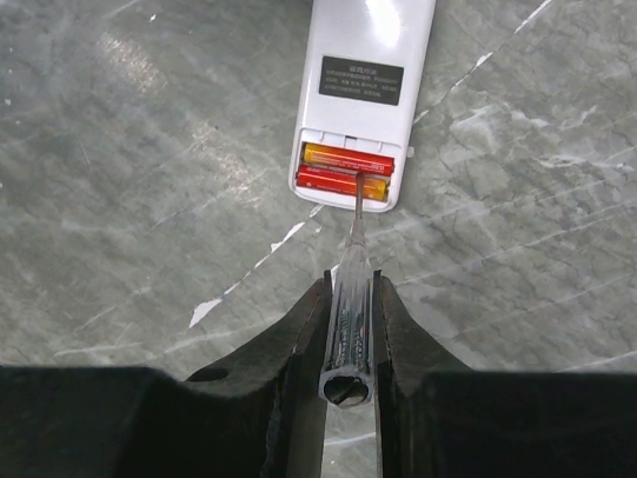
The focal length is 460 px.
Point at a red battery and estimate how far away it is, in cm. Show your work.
Position in the image: (342, 158)
Endpoints: (303, 152), (393, 166)
Span in the image = √((393 - 303)² + (166 - 152)²) = 91 px
Real span ≈ 4.3 cm
Distance from the camera = focal length × real span / span in the image = 460 × 4.3 / 91 = 21.7 cm
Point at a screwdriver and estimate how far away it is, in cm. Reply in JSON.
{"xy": [347, 384], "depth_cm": 11.4}
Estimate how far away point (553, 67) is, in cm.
22.2
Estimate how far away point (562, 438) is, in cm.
3.1
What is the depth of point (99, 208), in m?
0.246
